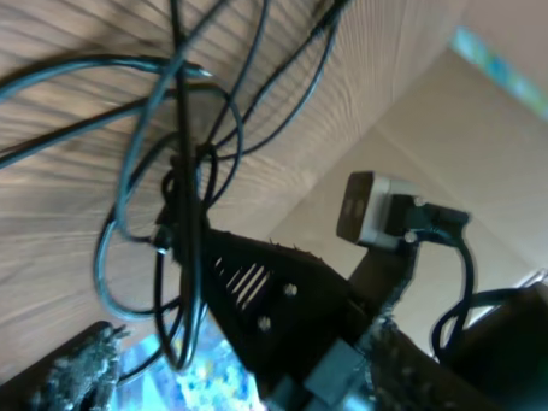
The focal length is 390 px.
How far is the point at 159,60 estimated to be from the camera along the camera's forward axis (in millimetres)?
177

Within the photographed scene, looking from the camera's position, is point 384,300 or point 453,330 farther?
point 453,330

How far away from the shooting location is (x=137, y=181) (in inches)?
9.64

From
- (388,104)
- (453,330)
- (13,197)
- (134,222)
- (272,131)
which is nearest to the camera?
(13,197)

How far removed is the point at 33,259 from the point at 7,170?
0.281ft

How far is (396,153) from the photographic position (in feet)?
2.761

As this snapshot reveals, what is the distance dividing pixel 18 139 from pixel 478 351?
23.4 cm

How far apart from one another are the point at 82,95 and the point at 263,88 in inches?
6.00

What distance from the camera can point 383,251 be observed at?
0.213 meters

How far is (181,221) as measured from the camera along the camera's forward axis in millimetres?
201

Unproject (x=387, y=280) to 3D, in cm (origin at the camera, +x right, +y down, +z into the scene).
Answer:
(5.7, 3.8, 20.4)

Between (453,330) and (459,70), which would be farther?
(459,70)

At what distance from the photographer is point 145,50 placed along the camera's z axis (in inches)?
6.55

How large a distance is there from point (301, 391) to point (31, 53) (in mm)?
171

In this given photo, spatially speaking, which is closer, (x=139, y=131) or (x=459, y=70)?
(x=139, y=131)

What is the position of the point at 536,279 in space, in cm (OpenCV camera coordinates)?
(50.5, 14.2, 78.4)

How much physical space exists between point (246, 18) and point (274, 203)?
464 mm

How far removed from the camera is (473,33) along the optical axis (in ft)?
2.395

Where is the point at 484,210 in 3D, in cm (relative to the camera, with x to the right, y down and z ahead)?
(41.8, 0.9, 80.3)

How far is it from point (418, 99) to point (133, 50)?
771 mm

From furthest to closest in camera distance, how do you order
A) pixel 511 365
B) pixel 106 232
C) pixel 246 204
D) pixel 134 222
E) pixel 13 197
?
pixel 246 204, pixel 134 222, pixel 106 232, pixel 511 365, pixel 13 197

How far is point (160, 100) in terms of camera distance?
198 millimetres

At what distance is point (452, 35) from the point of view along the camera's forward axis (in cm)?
74.5
